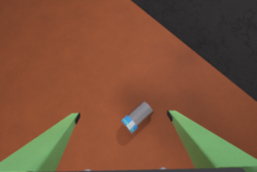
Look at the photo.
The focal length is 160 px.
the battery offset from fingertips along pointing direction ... 6 in
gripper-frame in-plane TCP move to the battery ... Right by 1 in, down by 3 in
